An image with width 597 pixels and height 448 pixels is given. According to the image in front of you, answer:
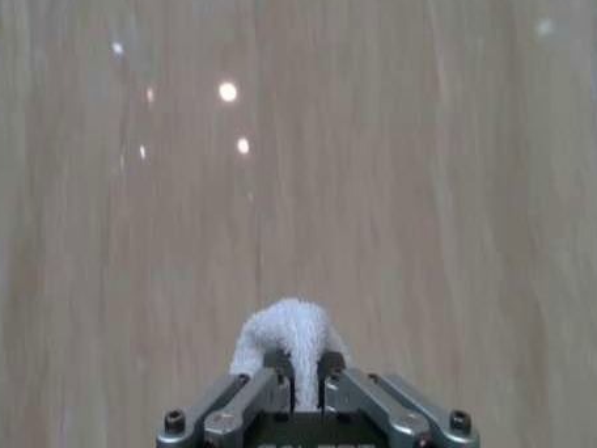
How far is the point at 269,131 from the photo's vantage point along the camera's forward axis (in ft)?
0.910

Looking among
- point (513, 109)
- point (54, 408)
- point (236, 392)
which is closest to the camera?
point (236, 392)

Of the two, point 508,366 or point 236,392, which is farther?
point 508,366

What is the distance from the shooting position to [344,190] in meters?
0.277

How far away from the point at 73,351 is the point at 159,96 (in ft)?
0.435

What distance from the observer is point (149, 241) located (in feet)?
0.872

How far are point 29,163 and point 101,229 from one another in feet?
0.191

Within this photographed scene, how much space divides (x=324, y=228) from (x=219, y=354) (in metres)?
0.088

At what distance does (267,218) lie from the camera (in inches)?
10.70

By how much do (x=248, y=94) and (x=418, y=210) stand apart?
0.408 feet

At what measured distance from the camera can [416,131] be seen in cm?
28.3

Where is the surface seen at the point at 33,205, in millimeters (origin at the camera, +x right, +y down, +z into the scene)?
(-169, -9, 264)

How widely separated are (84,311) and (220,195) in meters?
0.101

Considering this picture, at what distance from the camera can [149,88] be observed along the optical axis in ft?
0.904

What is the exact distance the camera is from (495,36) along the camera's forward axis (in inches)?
11.55

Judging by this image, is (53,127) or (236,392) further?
(53,127)

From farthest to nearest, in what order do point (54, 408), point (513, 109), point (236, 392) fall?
point (513, 109) → point (54, 408) → point (236, 392)

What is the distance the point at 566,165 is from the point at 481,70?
0.073m

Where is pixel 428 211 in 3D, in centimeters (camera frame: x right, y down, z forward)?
(8.4, -0.6, 27.8)

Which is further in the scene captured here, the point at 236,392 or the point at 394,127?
the point at 394,127

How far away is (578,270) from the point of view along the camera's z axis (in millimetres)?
280

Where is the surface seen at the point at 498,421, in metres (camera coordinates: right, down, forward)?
(0.124, 0.092, 0.267)

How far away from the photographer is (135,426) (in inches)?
10.00
